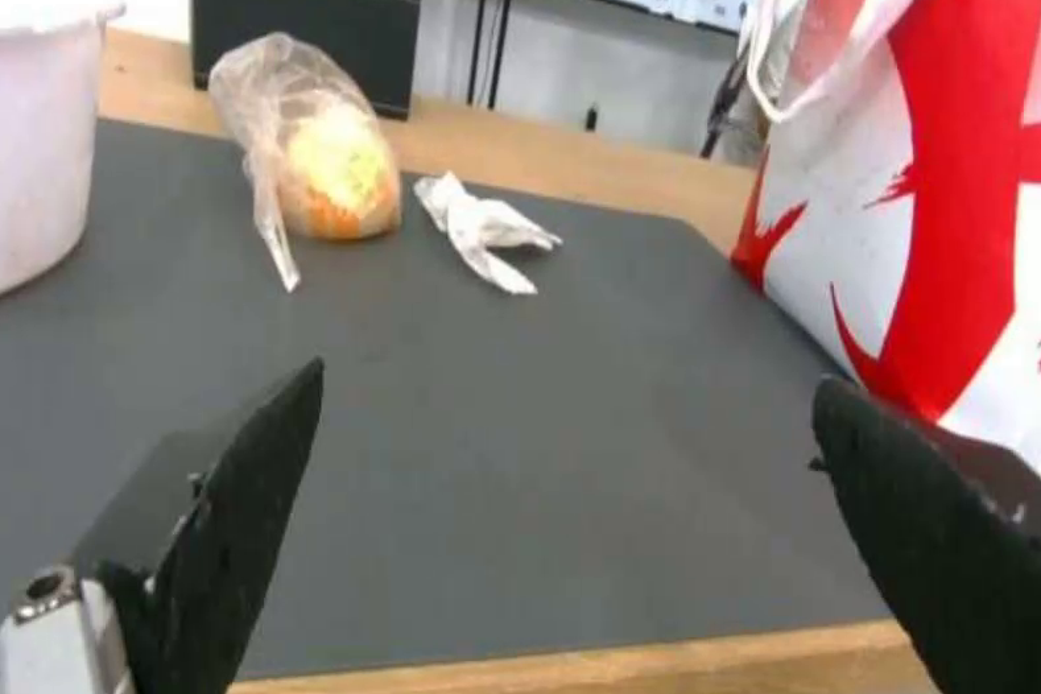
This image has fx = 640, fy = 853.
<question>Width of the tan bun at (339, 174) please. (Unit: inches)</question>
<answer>Approximately 2.7 inches.</answer>
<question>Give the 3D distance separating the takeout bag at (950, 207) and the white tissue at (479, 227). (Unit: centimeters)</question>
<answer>Straight line: 25.6 centimeters.</answer>
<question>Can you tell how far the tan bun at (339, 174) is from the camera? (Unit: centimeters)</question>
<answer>It's about 36.4 centimeters away.</answer>
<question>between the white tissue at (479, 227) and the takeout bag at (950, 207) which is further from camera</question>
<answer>Looks like the white tissue.</answer>
